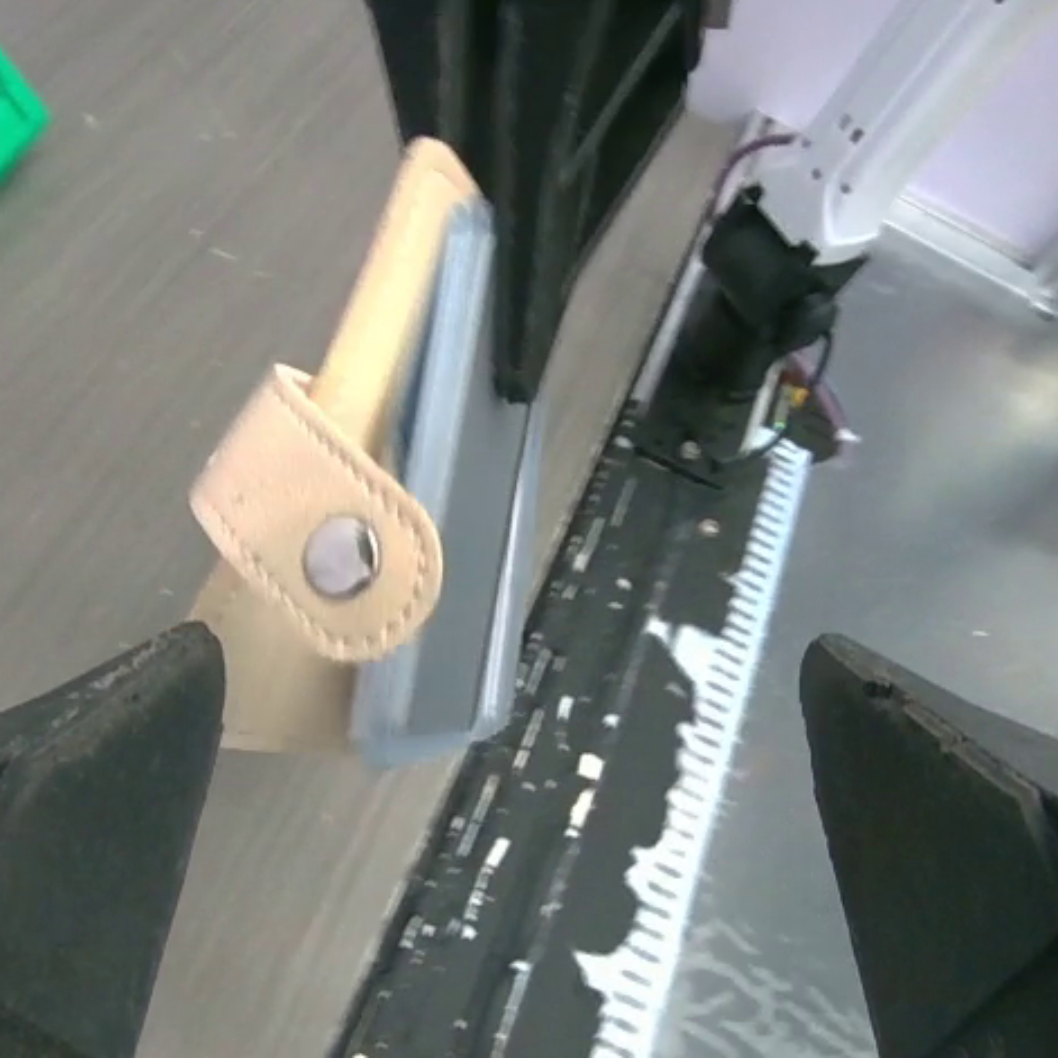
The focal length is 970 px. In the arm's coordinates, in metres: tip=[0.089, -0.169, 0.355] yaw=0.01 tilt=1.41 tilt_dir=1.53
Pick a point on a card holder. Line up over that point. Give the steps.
Card holder: pixel (322, 591)
Where the gripper would land: (468, 697)
Error right in the image ≈ -0.029 m
Error up in the image ≈ -0.007 m, after correcting for the viewing angle (in raw pixels, the point is above the landing spot)
Image right, in the arm's axes = (cos(yaw), sin(yaw)) = (cos(0.01), sin(0.01)) = (1.000, 0.010)
Image up, in the arm's axes = (-sin(yaw), cos(yaw)) = (-0.010, 1.000)
Move = error right × image right + error up × image up = -0.029 × (1.000, 0.010) + (-0.007) × (-0.010, 1.000) = (-0.029, -0.007) m
Target = tip + move = (0.089, -0.169) + (-0.029, -0.007) = (0.060, -0.176) m
Distance to move = √((-0.029)² + (-0.007)²) = 0.030 m
Lined up already (within 0.02 m)? 0.030 ≥ 0.02, so no
